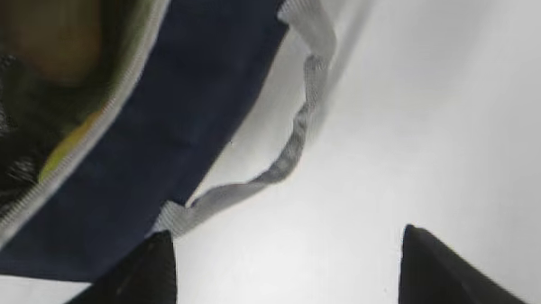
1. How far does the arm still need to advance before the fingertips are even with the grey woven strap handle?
Around 0.110 m
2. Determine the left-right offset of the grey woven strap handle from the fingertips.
Right 0.010 m
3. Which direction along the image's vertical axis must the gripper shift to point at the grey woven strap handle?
Up
